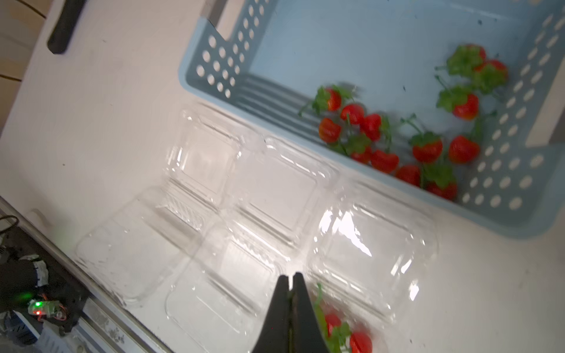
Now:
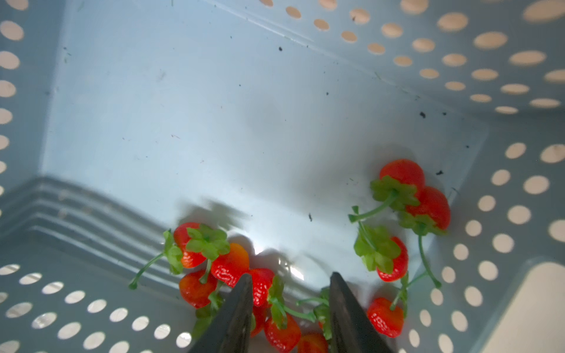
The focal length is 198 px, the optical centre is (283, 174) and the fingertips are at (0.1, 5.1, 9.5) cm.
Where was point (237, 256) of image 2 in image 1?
[357, 109]
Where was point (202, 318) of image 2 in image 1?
[331, 147]
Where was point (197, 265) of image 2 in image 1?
[334, 109]
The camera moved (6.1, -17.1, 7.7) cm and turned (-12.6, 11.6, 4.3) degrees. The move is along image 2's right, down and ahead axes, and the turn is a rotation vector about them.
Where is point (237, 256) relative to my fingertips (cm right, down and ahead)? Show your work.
In image 1: (357, 109)
Lens distortion: small
With the camera's turn undone = (357, 109) rotated by (12.6, -11.6, -4.3) degrees = (312, 57)
Disparity in y = 57 - 256 = -199 px
Pixels from centre = 57 - 174 = -117 px
Depth = (focal length * move down - pixels from centre * move ahead) / disparity = (198 * (-17.1) - (-117) * 7.7) / (-199) = (-3385.8 - (-900.9)) / (-199) = -2484.9 / (-199) = 12.5 cm
Right of the camera: about -3.0 cm
Down from the camera: about 4.8 cm
Offset = (right, down, depth) - fingertips = (-3.0, 4.8, 12.5) - (0.1, 5.1, 9.5) = (-3.1, -0.3, 3.0) cm
Between the fingers? no
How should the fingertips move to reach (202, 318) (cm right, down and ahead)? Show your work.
In image 1: (331, 147)
Lens distortion: small
With the camera's turn undone = (331, 147) rotated by (12.6, -11.6, -4.3) degrees = (288, 100)
Disparity in y = 100 - 318 = -218 px
Pixels from centre = 100 - 174 = -74 px
Depth = (focal length * move down - pixels from centre * move ahead) / disparity = (198 * (-17.1) - (-74) * 7.7) / (-218) = (-3385.8 - (-569.8)) / (-218) = -2816 / (-218) = 12.9 cm
Right of the camera: about -5.4 cm
Down from the camera: about 8.7 cm
Offset = (right, down, depth) - fingertips = (-5.4, 8.7, 12.9) - (0.1, 5.1, 9.5) = (-5.5, 3.6, 3.4) cm
Between the fingers? no
